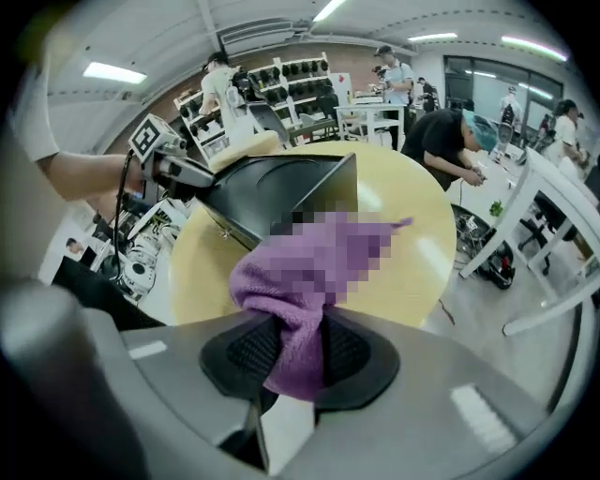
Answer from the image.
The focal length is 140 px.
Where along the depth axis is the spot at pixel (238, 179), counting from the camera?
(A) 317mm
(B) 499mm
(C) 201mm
C
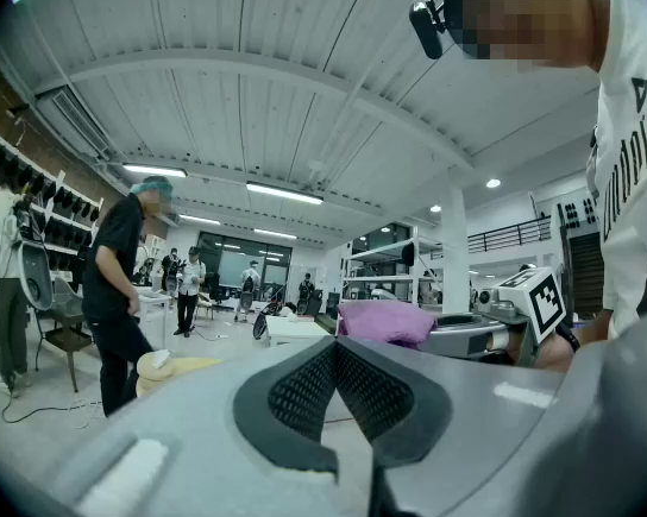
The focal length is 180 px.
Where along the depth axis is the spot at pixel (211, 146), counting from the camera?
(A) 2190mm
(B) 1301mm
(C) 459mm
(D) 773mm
A
